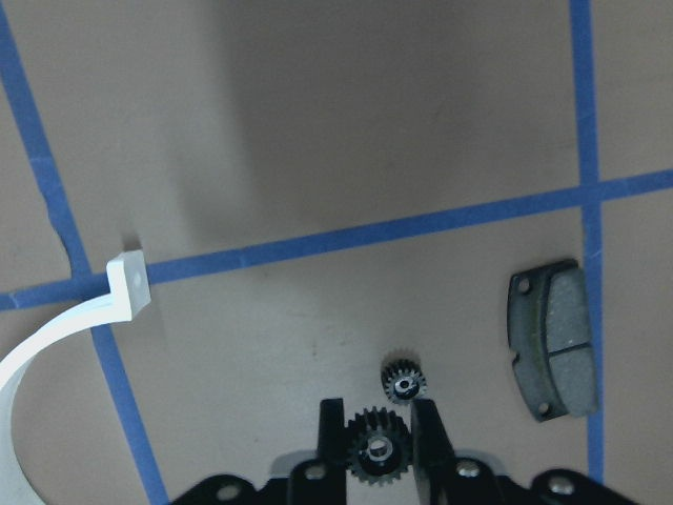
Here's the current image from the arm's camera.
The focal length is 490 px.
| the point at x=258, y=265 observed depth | 21.4 centimetres |
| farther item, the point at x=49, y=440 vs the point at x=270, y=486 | the point at x=49, y=440 |
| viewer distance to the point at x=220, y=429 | 23.3 centimetres |
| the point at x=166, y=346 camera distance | 21.7 centimetres |
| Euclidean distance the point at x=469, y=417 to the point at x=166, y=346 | 15.6 centimetres |
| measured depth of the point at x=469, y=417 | 25.3 centimetres |
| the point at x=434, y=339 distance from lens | 23.7 centimetres |
